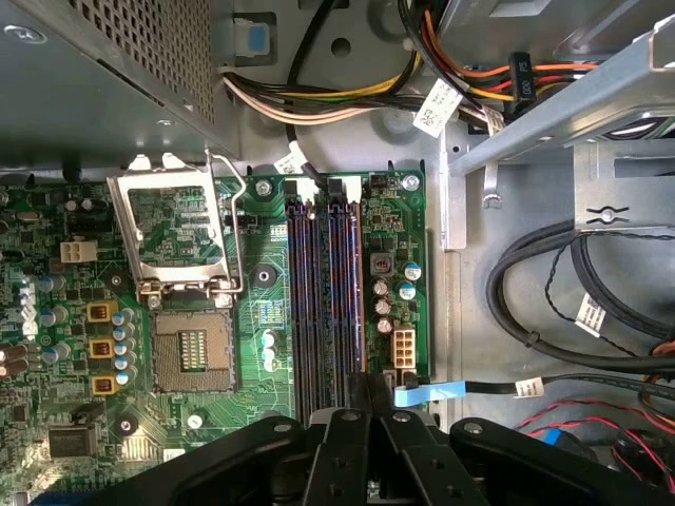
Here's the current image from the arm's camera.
The real-world distance between the spot at pixel 360,193 and the spot at pixel 4,344 is approximately 19 centimeters.
The distance from the spot at pixel 133,469 to the spot at pixel 6,385 is 8 centimeters.
The spot at pixel 133,469 appears at a camera distance of 22 centimeters.
The camera sees the spot at pixel 360,193 at a depth of 19 centimeters.
Out of the spot at pixel 4,344 and the spot at pixel 654,109, closest to the camera is the spot at pixel 654,109.
The camera is separated from the spot at pixel 103,138 by 16 centimeters.
